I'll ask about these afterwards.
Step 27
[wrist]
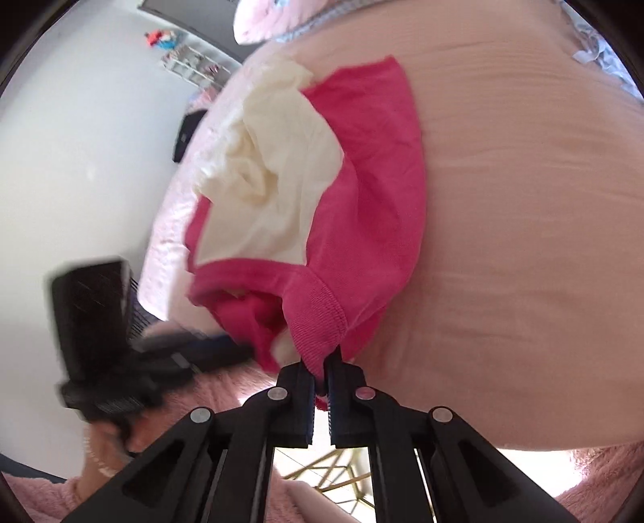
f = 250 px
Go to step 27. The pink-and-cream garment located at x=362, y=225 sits 16.2 centimeters from the camera.
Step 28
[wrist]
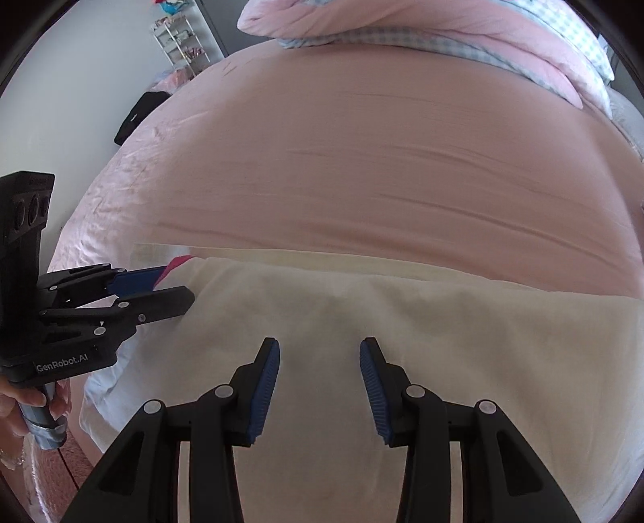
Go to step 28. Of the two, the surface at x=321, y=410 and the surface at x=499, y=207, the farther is the surface at x=499, y=207.
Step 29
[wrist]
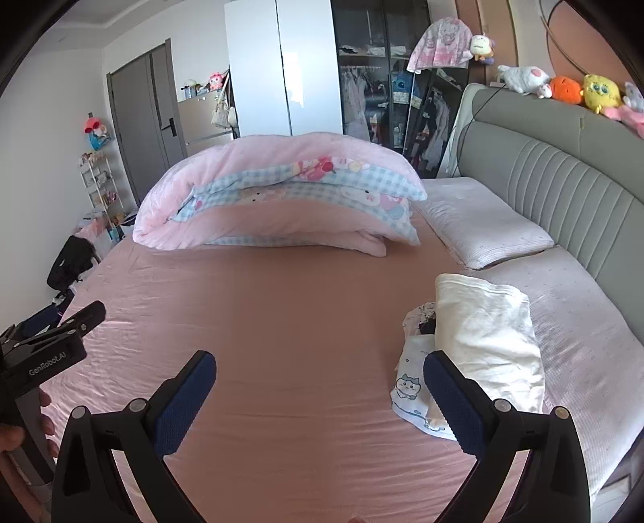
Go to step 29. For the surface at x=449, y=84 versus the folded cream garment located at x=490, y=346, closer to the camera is the folded cream garment located at x=490, y=346.
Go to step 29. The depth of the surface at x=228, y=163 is 61.6 centimeters.
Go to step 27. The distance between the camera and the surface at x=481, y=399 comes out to 10.5 centimeters.
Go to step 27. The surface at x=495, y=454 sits 4.5 centimeters from the camera.
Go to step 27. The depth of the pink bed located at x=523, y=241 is 11.6 centimeters.
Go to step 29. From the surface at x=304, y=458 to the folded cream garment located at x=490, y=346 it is 33.0 centimeters.
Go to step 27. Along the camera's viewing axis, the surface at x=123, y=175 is 134.4 centimeters out.
